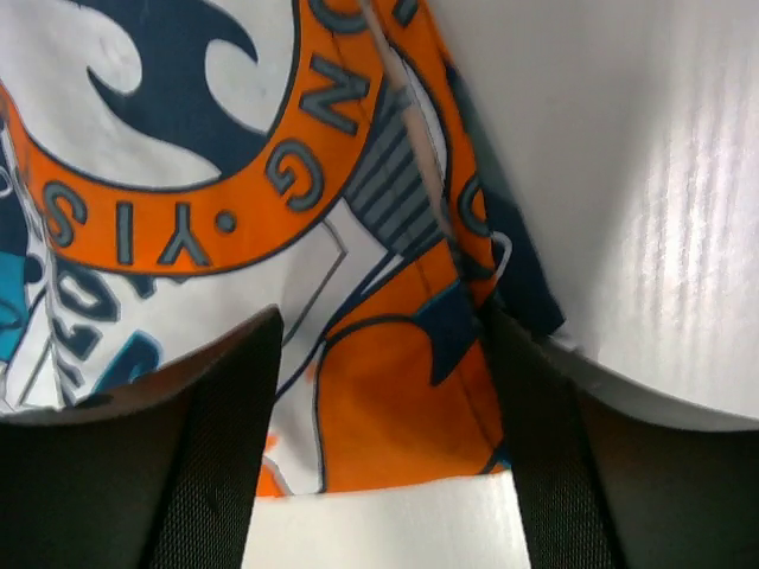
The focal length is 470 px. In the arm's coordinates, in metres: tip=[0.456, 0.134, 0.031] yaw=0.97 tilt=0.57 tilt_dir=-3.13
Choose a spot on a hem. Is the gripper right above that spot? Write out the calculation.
Hem: at (463, 273)
Spot straight below the gripper: (381, 338)
Error right in the picture ≈ 0.023 m
Error up in the picture ≈ 0.023 m
Picture right, in the arm's axes = (cos(yaw), sin(yaw)) = (cos(0.97), sin(0.97)) = (0.565, 0.825)
Picture up, in the arm's axes = (-sin(yaw), cos(yaw)) = (-0.825, 0.565)
Move = error right × picture right + error up × picture up = 0.023 × (0.565, 0.825) + 0.023 × (-0.825, 0.565) = (-0.006, 0.032) m
Goal = tip + move = (0.456, 0.134) + (-0.006, 0.032) = (0.450, 0.166) m
Length of the move = √((-0.006)² + 0.032²) = 0.033 m
Lined up (within 0.02 m)? 0.033 ≥ 0.02, so no
